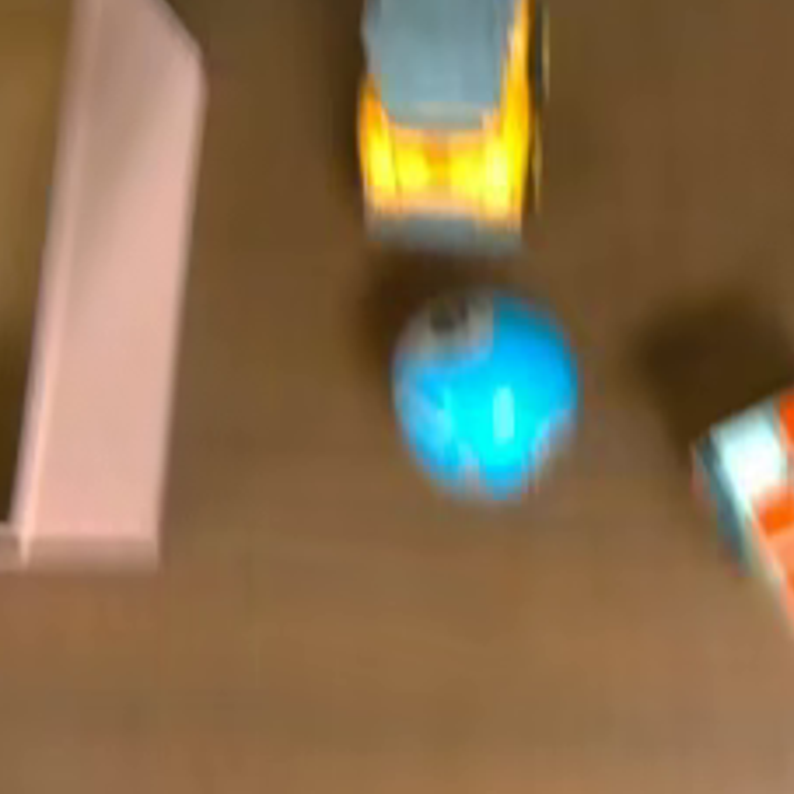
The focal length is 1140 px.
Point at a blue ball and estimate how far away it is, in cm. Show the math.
Location: (480, 365)
Edge pixels: (486, 295), (486, 498)
Size in pixels = 498 - 295 = 203 px
Actual size: about 6.5 cm
Distance = focal length * actual size / size in pixels = 1140 * 6.5 / 203 = 36.5 cm
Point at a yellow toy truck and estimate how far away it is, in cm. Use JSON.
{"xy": [449, 26], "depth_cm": 35.8}
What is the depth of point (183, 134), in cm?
42.3
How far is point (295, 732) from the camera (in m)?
0.378
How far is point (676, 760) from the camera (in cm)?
36.9
